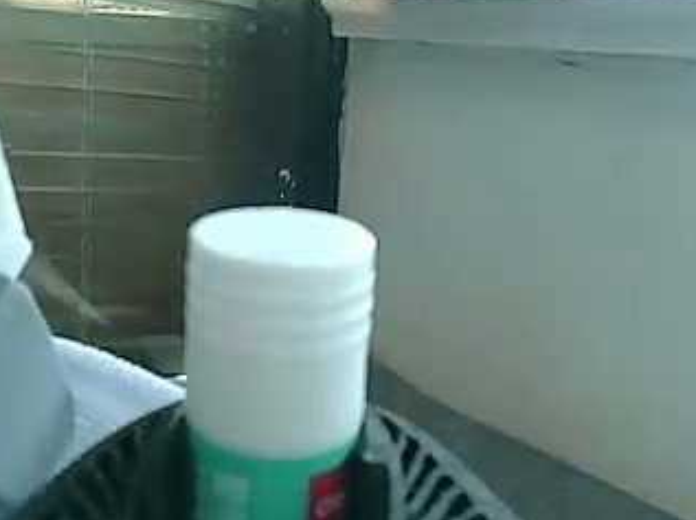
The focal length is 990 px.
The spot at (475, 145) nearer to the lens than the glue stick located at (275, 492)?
no
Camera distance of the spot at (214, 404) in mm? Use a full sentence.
Looking through the camera, the spot at (214, 404) is about 110 mm away.
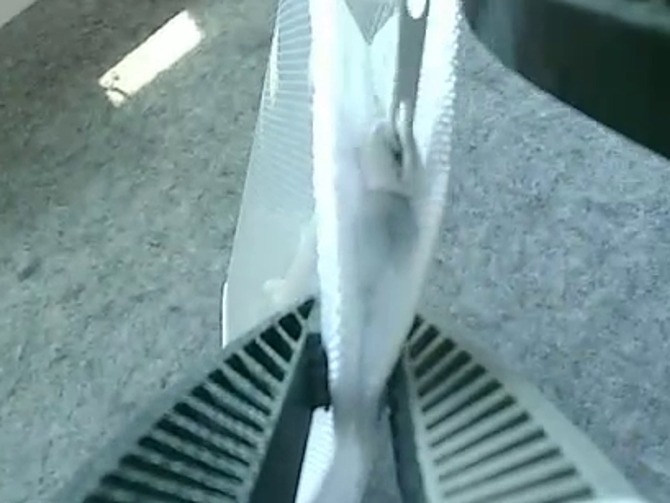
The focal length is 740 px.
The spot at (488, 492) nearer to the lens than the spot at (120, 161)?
yes
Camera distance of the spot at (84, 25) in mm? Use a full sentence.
Looking through the camera, the spot at (84, 25) is about 416 mm away.
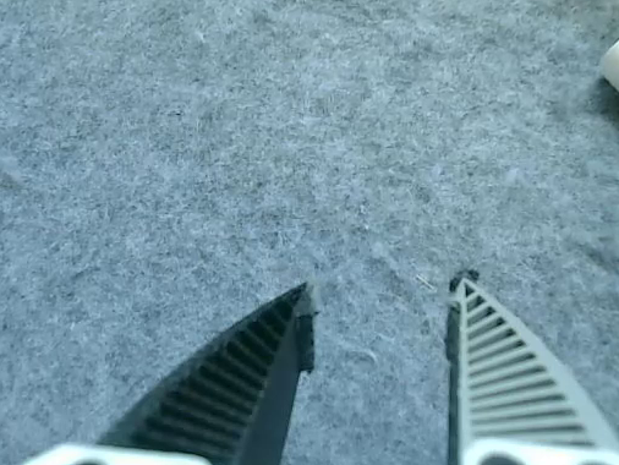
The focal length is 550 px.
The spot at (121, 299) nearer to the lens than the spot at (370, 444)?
no
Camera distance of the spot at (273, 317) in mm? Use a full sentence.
Looking through the camera, the spot at (273, 317) is about 116 mm away.
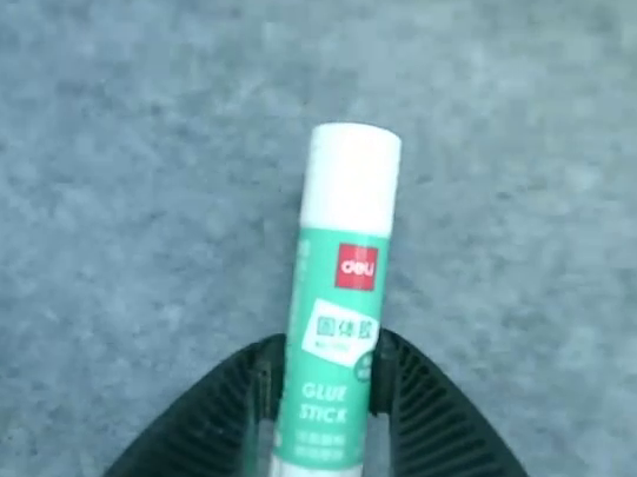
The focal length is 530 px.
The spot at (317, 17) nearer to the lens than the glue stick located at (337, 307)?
no
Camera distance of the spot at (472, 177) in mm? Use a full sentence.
Looking through the camera, the spot at (472, 177) is about 135 mm away.
